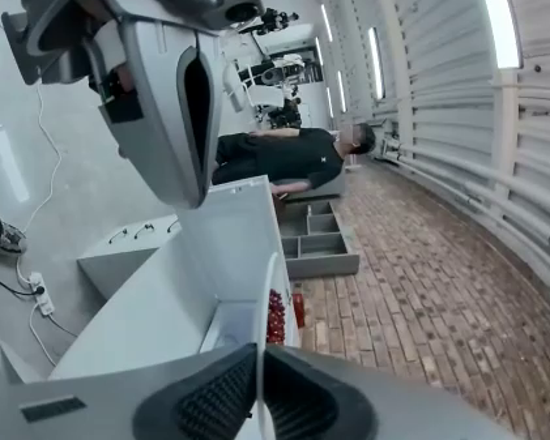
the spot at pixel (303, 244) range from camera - 129 cm
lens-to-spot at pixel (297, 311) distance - 75 cm
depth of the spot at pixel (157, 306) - 36 cm
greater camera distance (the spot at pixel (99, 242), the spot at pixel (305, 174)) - the spot at pixel (305, 174)
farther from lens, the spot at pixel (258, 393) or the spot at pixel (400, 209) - the spot at pixel (400, 209)
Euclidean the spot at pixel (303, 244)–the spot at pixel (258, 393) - 122 cm
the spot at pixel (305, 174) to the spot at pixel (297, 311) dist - 98 cm
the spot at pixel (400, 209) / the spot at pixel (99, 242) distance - 221 cm
